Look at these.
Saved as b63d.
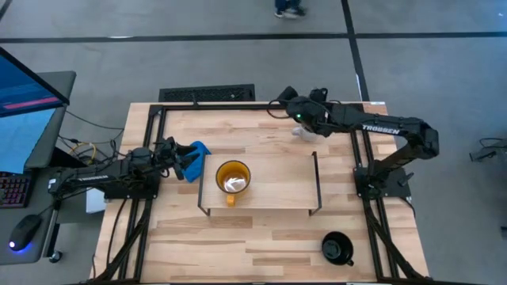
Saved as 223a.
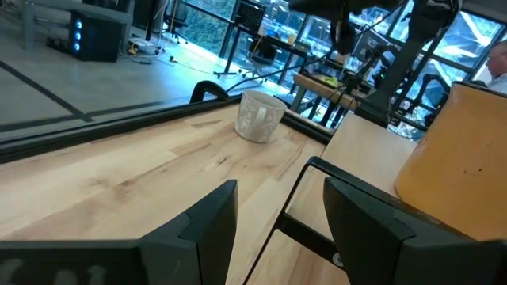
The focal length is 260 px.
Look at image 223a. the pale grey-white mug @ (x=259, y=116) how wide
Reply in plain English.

The pale grey-white mug @ (x=259, y=116) has a width of 93 mm.

